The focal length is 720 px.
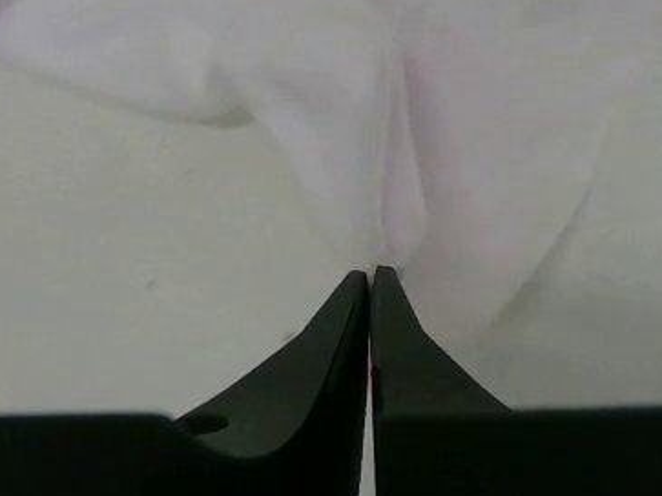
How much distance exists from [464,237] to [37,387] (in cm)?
21.4

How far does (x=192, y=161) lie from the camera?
0.286 m

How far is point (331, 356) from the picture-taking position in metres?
0.099

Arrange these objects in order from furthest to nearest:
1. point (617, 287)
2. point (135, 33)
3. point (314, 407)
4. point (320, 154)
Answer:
point (135, 33) → point (320, 154) → point (617, 287) → point (314, 407)

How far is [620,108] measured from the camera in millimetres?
201

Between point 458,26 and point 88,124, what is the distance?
173mm

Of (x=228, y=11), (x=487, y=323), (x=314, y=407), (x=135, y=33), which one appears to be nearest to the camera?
(x=314, y=407)

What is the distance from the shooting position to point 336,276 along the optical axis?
25.2cm

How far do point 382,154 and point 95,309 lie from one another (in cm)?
14.9

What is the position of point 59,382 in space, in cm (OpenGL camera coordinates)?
(-11.8, -5.8, -32.8)

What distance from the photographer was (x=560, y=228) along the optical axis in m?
0.211

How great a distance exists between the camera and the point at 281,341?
0.265 m

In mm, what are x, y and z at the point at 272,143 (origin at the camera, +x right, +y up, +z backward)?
(-21, 39, -265)

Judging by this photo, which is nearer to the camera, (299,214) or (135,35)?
(299,214)

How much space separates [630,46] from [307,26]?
113 mm

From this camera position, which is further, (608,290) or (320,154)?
(320,154)

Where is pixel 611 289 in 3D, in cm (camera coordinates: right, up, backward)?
(8.2, -1.2, -20.4)

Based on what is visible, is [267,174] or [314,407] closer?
[314,407]

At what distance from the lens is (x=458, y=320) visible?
0.229 meters

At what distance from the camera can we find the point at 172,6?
29.1 cm

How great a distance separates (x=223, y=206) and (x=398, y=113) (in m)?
0.080

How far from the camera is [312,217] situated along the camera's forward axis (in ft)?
0.842

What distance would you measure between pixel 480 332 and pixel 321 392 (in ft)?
0.480
